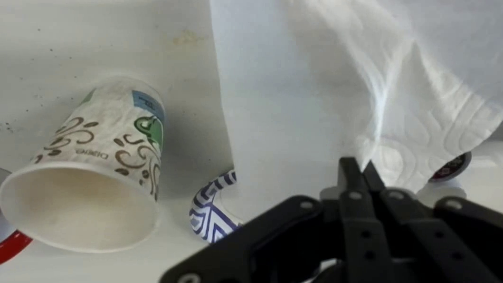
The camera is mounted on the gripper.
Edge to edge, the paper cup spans 85 mm.
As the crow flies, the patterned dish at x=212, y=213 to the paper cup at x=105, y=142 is 183 mm.
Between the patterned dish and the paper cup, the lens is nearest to the paper cup.
